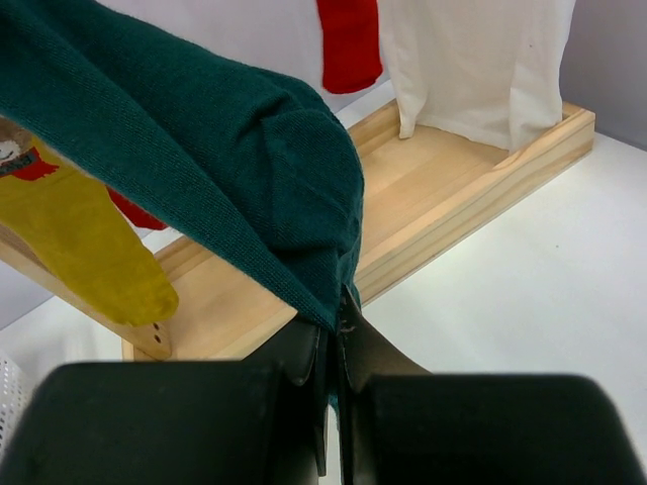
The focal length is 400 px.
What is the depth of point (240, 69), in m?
0.109
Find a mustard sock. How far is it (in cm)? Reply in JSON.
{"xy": [62, 211], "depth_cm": 30.9}
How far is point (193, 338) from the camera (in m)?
0.483
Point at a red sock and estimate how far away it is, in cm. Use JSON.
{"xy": [349, 20], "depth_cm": 36.0}
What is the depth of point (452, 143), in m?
0.528
